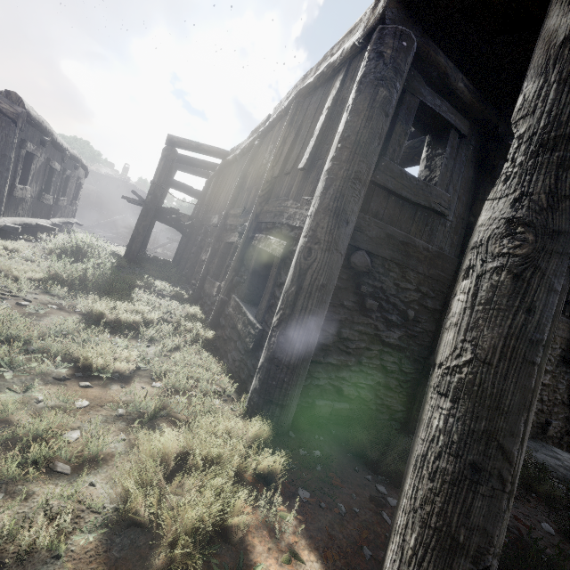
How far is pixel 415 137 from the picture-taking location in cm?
603

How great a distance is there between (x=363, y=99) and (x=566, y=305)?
6.31m

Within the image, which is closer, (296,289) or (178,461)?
(178,461)

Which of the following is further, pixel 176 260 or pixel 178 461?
pixel 176 260

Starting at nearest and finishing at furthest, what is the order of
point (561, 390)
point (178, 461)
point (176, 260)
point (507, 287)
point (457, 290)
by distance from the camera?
1. point (507, 287)
2. point (457, 290)
3. point (178, 461)
4. point (561, 390)
5. point (176, 260)

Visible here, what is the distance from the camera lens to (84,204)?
45.8 m

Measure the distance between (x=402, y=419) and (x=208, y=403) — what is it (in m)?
2.93

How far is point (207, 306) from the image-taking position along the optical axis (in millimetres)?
6254

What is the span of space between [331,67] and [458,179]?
257 centimetres

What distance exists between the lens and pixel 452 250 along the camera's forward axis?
14.0 ft

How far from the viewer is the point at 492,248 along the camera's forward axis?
1.42 metres

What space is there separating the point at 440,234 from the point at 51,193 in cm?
1252

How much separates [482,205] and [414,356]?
248cm

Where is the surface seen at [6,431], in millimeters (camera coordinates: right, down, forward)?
(-1889, 994, 1935)

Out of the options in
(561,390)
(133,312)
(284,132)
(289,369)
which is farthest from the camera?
(561,390)

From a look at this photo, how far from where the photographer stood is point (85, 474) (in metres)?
1.73

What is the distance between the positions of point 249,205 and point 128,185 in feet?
183

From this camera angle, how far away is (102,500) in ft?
5.58

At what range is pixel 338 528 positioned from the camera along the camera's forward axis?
208 centimetres

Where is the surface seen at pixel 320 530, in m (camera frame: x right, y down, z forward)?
(0.25, 1.73, 2.01)

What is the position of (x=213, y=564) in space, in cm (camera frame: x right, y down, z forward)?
(-38, 148, 151)

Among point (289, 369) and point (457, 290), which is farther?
point (289, 369)

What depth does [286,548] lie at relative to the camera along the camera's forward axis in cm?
180
